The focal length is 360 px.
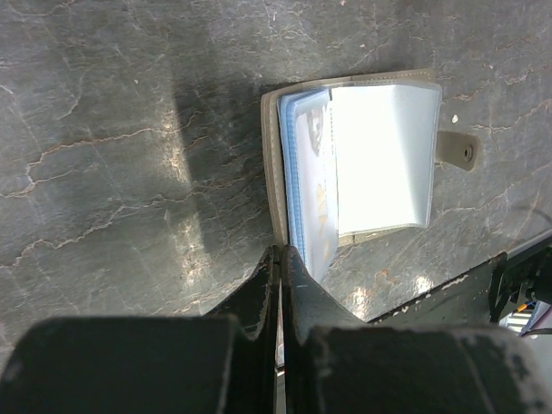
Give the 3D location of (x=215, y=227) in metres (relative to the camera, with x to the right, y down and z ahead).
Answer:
(-0.031, 0.010, 0.183)

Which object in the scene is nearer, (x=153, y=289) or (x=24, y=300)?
(x=24, y=300)

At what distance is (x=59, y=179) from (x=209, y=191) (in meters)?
0.06

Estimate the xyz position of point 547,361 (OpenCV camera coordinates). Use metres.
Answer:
(0.456, 0.261, 0.578)

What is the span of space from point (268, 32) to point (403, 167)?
102 mm

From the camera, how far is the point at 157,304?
17.7 cm

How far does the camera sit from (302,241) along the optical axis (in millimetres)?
151

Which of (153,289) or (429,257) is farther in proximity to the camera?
(429,257)

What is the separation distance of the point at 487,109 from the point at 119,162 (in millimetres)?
287

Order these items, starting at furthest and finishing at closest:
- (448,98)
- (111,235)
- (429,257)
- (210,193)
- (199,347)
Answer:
1. (429,257)
2. (448,98)
3. (210,193)
4. (111,235)
5. (199,347)

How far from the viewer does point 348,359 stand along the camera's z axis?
3.1cm

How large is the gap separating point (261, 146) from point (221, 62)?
0.146 feet

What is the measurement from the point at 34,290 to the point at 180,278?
6.1 centimetres

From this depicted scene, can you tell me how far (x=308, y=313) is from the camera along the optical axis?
81mm

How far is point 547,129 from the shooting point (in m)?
0.36

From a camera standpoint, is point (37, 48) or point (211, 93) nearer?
point (37, 48)

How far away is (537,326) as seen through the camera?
48.6cm

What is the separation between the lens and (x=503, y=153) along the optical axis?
0.33 metres

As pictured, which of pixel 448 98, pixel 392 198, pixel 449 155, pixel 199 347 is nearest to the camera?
pixel 199 347

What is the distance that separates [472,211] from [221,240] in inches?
9.79

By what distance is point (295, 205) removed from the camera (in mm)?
145

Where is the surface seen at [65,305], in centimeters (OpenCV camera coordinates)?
(-9.0, 4.2, 15.4)

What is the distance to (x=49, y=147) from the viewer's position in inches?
5.36
